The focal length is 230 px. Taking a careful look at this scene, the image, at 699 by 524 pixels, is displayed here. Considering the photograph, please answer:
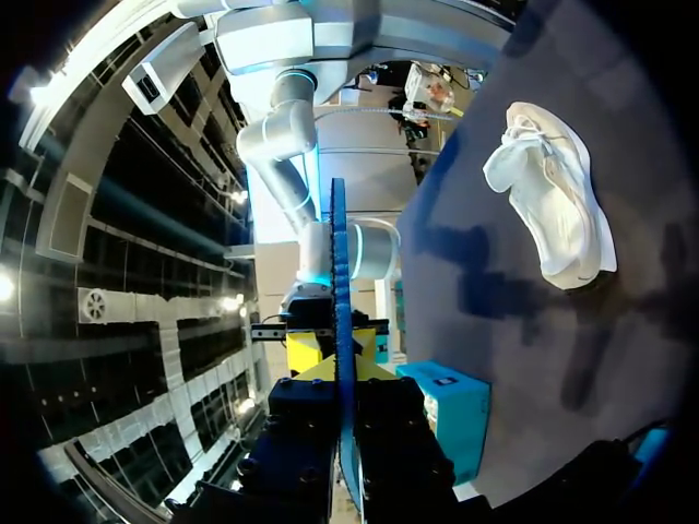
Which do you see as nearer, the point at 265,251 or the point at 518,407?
the point at 518,407

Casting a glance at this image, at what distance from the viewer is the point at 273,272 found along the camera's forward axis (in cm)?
229.2

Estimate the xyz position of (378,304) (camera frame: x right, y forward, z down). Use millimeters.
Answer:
(272, 1992, 319)

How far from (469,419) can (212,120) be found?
6.18 metres

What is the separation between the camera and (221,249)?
16.742 ft

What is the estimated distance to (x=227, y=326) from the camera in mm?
5440

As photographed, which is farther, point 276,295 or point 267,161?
point 276,295

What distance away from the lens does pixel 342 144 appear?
2.40 m

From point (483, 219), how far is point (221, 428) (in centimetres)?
677.4

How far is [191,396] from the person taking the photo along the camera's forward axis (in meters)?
3.58

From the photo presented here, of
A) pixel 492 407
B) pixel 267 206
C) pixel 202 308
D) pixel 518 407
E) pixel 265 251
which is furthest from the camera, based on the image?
pixel 202 308

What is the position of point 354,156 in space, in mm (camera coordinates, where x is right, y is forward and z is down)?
(80, 2397, -1251)

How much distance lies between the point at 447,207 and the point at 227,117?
20.172 feet

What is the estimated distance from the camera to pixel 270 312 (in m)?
2.30

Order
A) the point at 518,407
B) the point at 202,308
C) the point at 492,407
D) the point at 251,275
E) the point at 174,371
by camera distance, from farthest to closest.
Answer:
the point at 251,275 → the point at 202,308 → the point at 174,371 → the point at 492,407 → the point at 518,407

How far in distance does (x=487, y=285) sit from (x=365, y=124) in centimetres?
267.8

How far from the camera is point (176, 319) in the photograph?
363.8 centimetres

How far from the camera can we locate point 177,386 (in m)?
3.29

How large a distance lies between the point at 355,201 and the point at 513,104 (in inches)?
86.74

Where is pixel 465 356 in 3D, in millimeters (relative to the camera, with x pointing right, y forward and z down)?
(313, 520, 235)

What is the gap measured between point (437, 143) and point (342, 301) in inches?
98.54

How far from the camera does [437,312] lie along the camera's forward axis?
2.330 feet

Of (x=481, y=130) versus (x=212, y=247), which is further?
(x=212, y=247)
